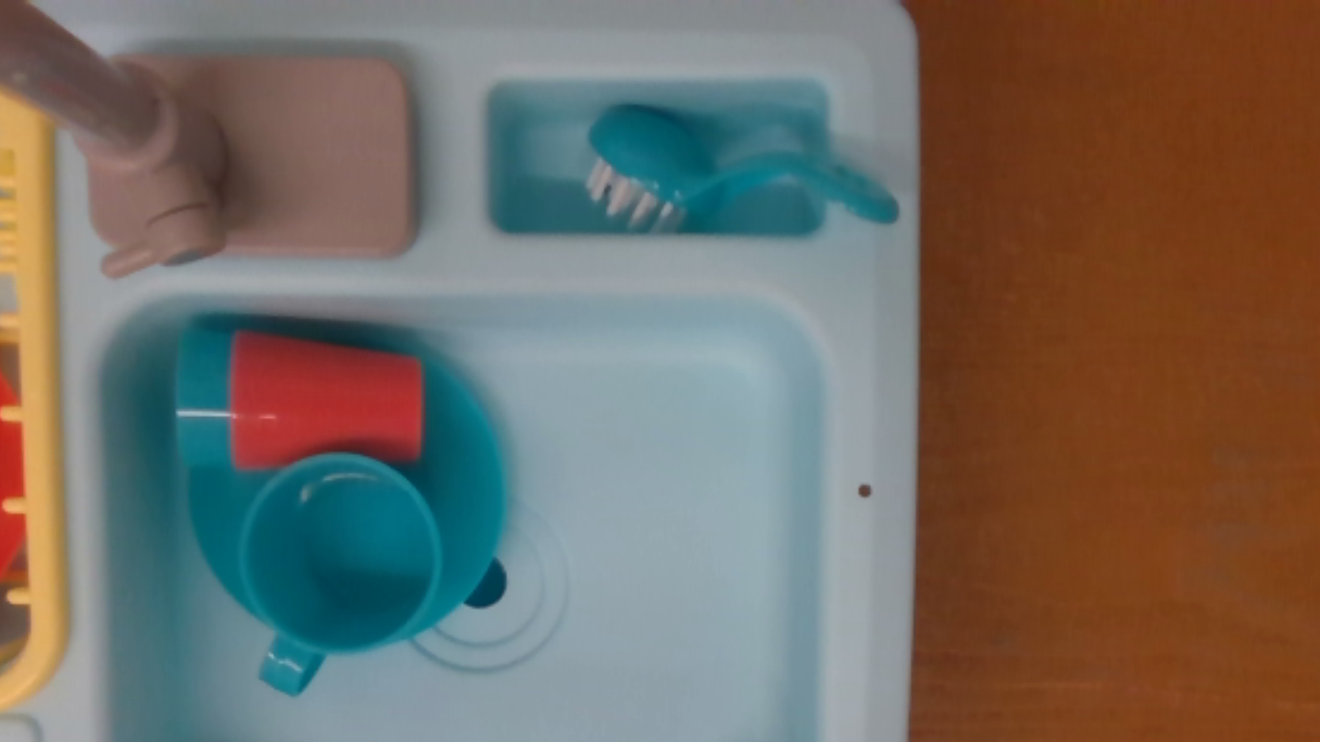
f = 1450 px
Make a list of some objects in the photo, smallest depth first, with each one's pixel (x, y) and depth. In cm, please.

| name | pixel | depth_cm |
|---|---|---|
| teal brush | [652, 170] | 40.1 |
| red cup | [291, 400] | 41.6 |
| teal bowl | [460, 469] | 45.2 |
| teal cup | [338, 552] | 46.0 |

